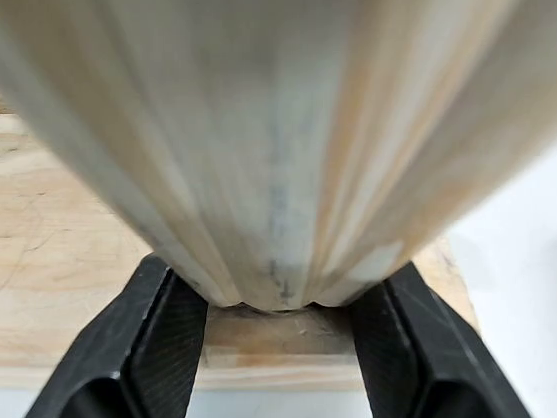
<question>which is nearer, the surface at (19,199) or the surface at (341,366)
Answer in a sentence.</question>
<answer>The nearer to the camera, of the surface at (19,199) and the surface at (341,366), is the surface at (341,366).</answer>
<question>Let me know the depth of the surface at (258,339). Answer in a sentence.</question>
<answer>The surface at (258,339) lies at roughly 8.4 cm from the camera.</answer>
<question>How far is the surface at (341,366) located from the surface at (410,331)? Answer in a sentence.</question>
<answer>Between the surface at (341,366) and the surface at (410,331), the distance is 3.1 cm.</answer>
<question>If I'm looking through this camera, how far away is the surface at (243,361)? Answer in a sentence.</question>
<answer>The estimated depth of the surface at (243,361) from the camera is 8.2 cm.</answer>
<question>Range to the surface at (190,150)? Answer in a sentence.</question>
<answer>In camera coordinates, the surface at (190,150) has a depth of 5.6 cm.</answer>
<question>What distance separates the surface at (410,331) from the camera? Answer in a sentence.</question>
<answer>The depth at the surface at (410,331) is 5.7 cm.</answer>
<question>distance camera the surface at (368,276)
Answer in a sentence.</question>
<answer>The camera is separated from the surface at (368,276) by 6.5 cm.</answer>
